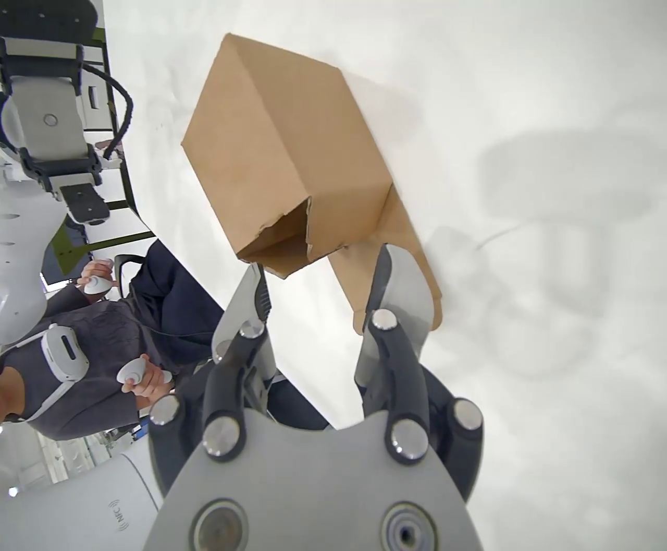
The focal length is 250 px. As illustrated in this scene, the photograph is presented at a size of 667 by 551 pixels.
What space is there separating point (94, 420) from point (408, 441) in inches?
39.03

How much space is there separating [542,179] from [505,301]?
0.07 m

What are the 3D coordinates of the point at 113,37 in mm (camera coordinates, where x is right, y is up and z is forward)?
(-339, 365, 360)

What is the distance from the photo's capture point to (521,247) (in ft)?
0.41

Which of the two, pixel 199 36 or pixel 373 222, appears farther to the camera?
pixel 199 36

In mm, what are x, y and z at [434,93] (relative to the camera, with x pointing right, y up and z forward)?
(59, 90, 126)

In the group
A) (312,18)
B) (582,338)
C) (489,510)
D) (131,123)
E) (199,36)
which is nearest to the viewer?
(582,338)

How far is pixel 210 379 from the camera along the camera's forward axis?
69mm

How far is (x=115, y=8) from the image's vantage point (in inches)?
12.86

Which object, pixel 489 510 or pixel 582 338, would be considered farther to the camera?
pixel 489 510

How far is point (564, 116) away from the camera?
9.6 cm

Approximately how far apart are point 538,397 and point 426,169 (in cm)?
15.6

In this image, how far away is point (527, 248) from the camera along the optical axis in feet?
0.40

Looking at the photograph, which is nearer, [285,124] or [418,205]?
[285,124]

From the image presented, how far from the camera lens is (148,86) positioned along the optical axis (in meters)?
0.34

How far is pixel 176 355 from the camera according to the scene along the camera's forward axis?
76.4 centimetres

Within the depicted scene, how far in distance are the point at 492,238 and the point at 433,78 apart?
9.1 centimetres

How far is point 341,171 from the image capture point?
0.414 feet

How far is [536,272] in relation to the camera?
12.3 centimetres

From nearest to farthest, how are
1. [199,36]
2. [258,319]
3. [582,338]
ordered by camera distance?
[258,319]
[582,338]
[199,36]

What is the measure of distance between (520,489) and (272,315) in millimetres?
295

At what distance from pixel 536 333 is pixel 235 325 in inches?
6.29

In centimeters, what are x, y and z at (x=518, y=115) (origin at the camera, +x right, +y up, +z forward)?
(9.0, 6.9, 10.7)
